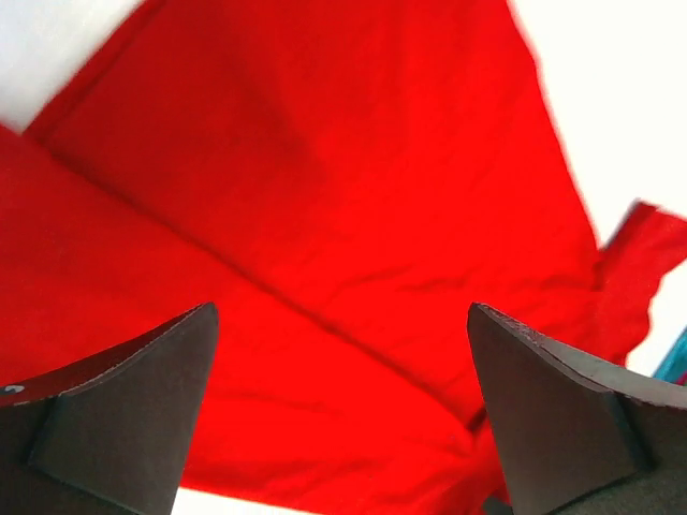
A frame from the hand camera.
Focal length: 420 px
Input: Which object, point (658, 465) or point (159, 315), has more distance to the camera?
Output: My answer is point (159, 315).
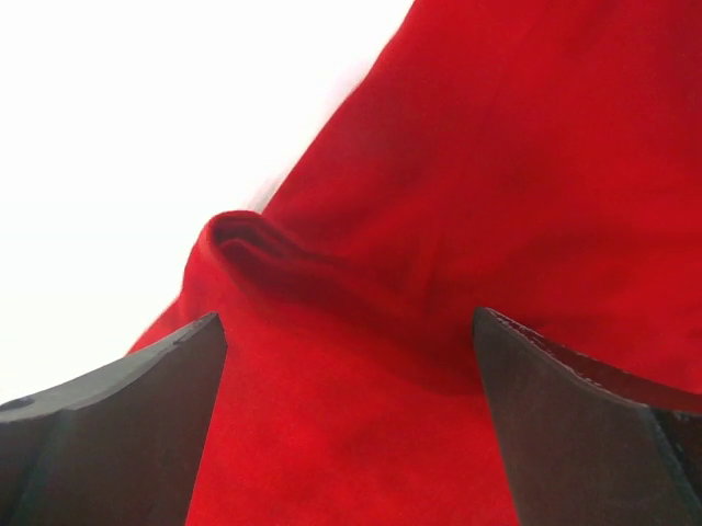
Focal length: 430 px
Input: Which object, point (176, 422) or point (602, 114), has more distance to the camera?
Output: My answer is point (602, 114).
